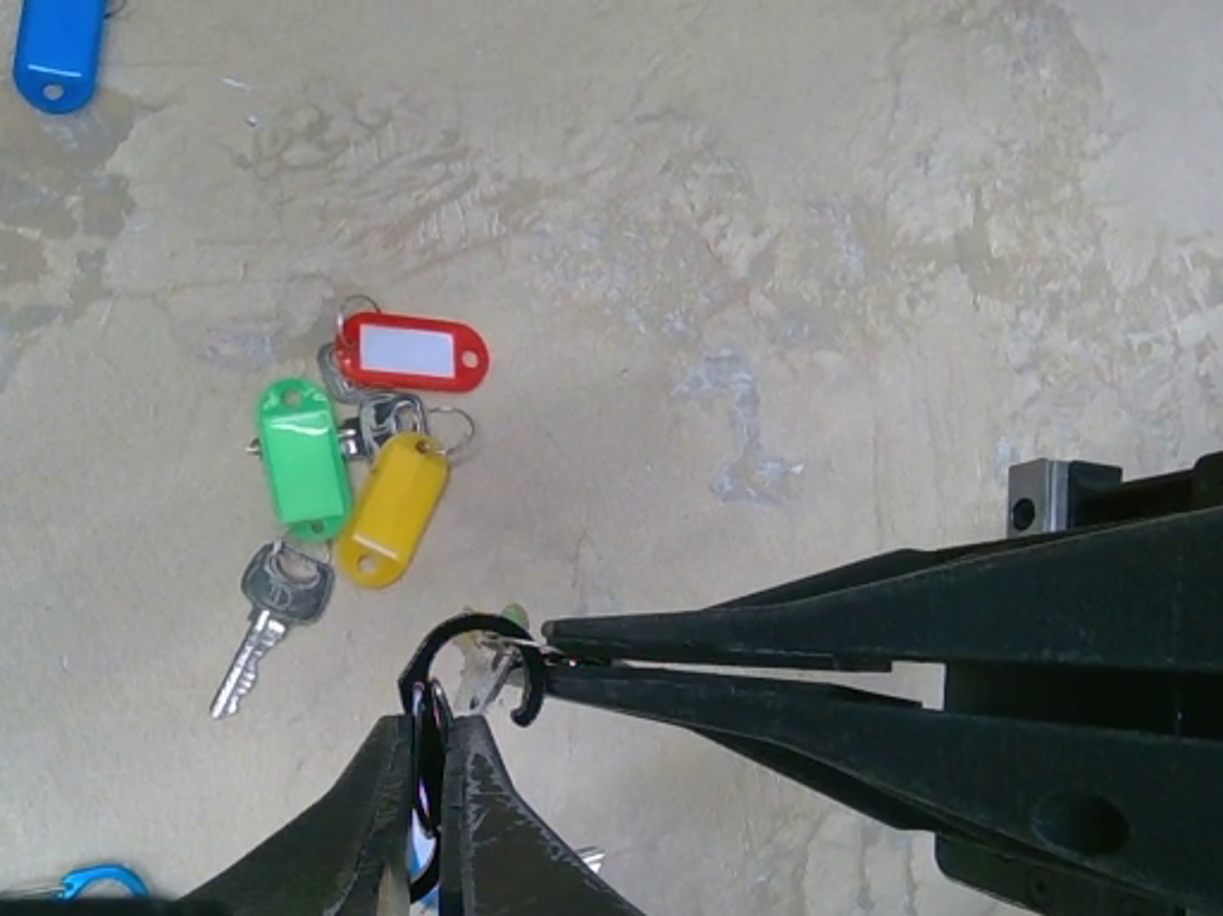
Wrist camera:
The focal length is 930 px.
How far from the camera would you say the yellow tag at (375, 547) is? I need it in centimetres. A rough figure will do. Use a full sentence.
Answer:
The z-distance from the camera to the yellow tag at (375, 547) is 28 centimetres.
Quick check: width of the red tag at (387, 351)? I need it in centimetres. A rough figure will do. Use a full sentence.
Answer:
The true width of the red tag at (387, 351) is 2 centimetres.
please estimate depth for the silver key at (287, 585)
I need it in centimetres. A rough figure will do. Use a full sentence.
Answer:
The camera sees the silver key at (287, 585) at a depth of 27 centimetres.
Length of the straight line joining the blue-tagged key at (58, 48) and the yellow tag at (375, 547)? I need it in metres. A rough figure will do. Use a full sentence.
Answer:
A string stretched from the blue-tagged key at (58, 48) to the yellow tag at (375, 547) would measure 0.17 metres.
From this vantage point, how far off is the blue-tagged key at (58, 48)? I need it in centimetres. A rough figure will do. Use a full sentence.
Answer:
The camera is separated from the blue-tagged key at (58, 48) by 26 centimetres.
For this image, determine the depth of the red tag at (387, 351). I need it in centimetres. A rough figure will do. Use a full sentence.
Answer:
From the lens, the red tag at (387, 351) is about 28 centimetres away.
